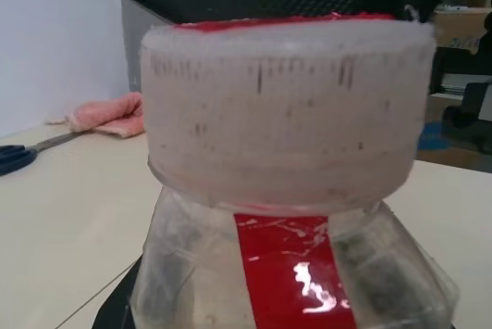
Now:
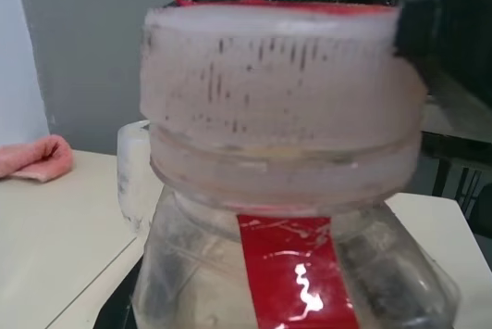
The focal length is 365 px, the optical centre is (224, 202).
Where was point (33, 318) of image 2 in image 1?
[113, 261]
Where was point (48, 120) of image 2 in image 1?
[130, 81]
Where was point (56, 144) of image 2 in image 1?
[138, 101]
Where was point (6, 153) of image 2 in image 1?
[91, 107]
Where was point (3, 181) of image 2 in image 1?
[87, 134]
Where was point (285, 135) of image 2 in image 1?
moved
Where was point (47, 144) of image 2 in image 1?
[130, 101]
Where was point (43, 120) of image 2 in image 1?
[126, 81]
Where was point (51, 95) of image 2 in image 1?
[135, 56]
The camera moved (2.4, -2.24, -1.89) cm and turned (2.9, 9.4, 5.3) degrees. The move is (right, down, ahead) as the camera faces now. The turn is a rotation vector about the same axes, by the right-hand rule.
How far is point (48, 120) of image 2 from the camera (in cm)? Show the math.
Match in image 1: (130, 81)
Lens distortion: small
Without the rotation = (130, 81) rotated by (-2.9, -9.4, -5.3) degrees = (54, 107)
Disparity in y = 107 − 120 = -13 px
Pixels from centre = 107 − 202 = -95 px
Depth = (focal length × move down − pixels from centre × move ahead) / disparity = (365 × (-2.24) − (-95) × (-1.89)) / (-13) = (-817.6 − 179.55) / (-13) = -997.15 / (-13) = 76.7 cm
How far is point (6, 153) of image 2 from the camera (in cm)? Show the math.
Match in image 1: (91, 107)
Lens distortion: small
Without the rotation = (91, 107) rotated by (-2.9, -9.4, -5.3) degrees = (12, 136)
Disparity in y = 136 − 153 = -17 px
Pixels from centre = 136 − 202 = -66 px
Depth = (focal length × move down − pixels from centre × move ahead) / disparity = (365 × (-2.24) − (-66) × (-1.89)) / (-17) = (-817.6 − 124.74) / (-17) = -942.34 / (-17) = 55.4 cm
